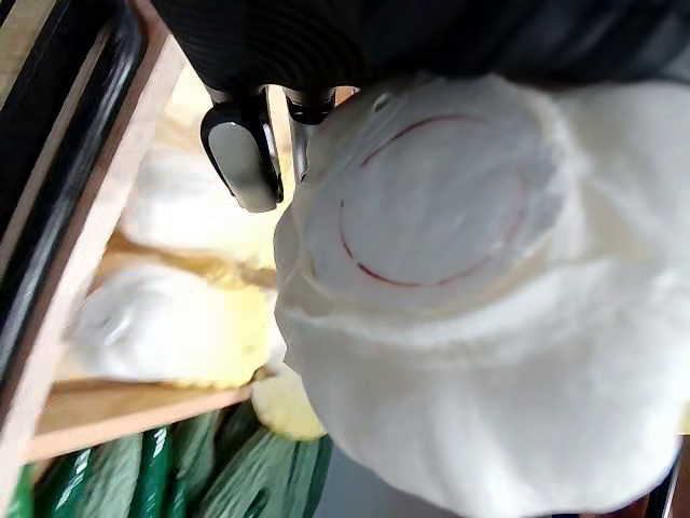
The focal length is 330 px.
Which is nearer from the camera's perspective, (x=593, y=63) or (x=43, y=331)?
(x=593, y=63)

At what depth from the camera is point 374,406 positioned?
6.2 cm

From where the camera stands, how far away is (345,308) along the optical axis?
0.068 m

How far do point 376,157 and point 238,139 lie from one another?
4.4 cm

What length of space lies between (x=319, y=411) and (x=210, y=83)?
0.079 metres

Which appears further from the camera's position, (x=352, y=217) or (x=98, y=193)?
(x=98, y=193)

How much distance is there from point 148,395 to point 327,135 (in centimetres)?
18.7

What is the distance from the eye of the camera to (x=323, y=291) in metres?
0.072

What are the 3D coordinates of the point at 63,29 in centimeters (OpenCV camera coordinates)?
(-9.5, -7.7, 10.4)

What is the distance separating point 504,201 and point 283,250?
53 millimetres

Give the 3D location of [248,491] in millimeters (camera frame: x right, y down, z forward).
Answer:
(-82, 171, 251)

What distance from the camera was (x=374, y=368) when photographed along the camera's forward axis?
2.47 inches

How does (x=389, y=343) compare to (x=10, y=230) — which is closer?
(x=389, y=343)

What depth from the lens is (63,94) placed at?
0.356 ft

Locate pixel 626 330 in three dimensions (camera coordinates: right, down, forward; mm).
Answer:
(38, 9, 46)

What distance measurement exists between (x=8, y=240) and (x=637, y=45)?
157 mm

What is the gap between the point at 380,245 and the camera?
0.210ft

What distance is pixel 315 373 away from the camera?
0.072m

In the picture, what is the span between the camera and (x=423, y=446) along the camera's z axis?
0.188 feet

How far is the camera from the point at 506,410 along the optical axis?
0.053m

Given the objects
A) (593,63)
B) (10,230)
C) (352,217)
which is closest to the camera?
(593,63)

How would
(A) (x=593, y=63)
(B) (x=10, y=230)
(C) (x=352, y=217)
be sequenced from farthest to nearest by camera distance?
1. (B) (x=10, y=230)
2. (C) (x=352, y=217)
3. (A) (x=593, y=63)

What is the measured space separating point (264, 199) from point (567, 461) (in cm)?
10.3
